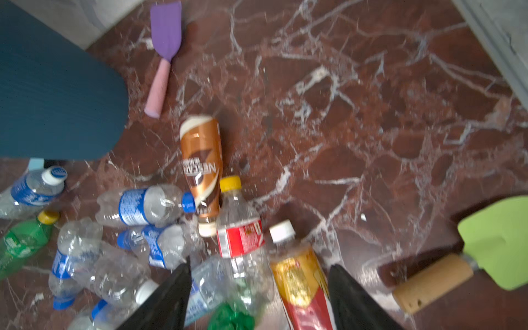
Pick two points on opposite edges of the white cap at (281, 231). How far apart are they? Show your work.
Physical span ≈ 2.9 cm
Opposite edges: (271, 236), (292, 227)
Span in pixels = √((292 − 271)² + (236 − 227)²) = 23 px
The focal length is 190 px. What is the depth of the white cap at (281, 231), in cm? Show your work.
Distance from the camera = focal length × physical span ÷ span in pixels = 190 × 2.9 ÷ 23 = 24.0 cm
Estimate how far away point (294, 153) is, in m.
0.276
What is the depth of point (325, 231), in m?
0.255
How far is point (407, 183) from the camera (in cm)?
23.2
